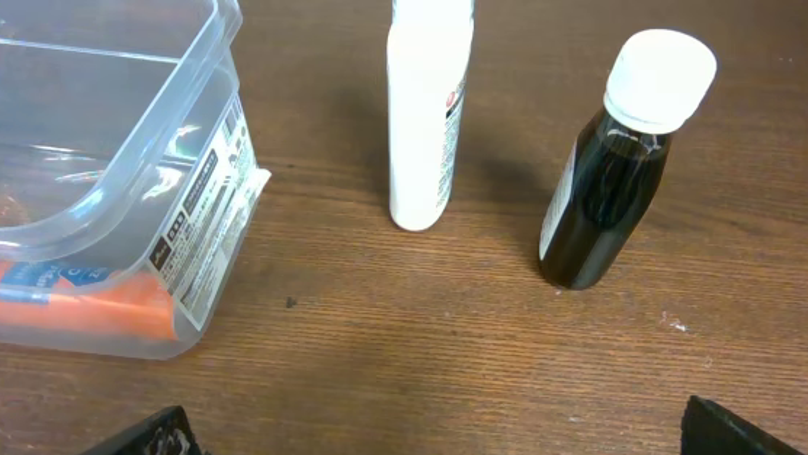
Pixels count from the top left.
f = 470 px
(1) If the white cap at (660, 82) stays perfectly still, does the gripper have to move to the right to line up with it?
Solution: Yes
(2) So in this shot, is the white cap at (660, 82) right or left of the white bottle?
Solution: right
